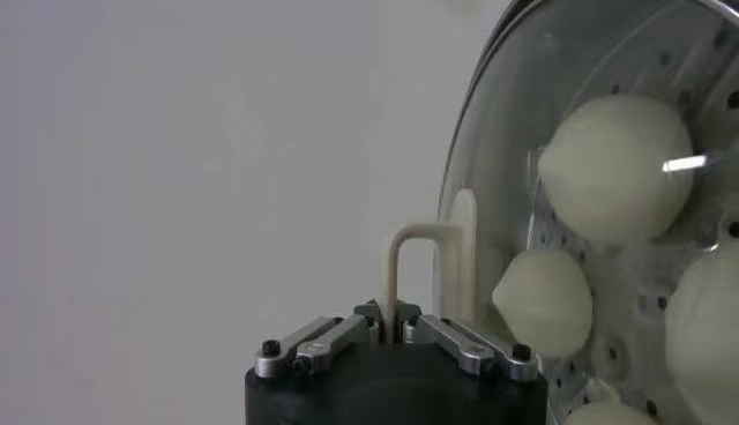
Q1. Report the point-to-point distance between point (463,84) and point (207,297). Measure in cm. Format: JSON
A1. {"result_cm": 43.5}

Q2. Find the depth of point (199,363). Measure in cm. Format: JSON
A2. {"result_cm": 48.4}

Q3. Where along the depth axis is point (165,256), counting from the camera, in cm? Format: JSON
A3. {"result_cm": 48.0}

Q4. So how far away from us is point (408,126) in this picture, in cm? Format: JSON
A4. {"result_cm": 49.9}

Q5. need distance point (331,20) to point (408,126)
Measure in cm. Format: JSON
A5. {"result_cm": 17.2}

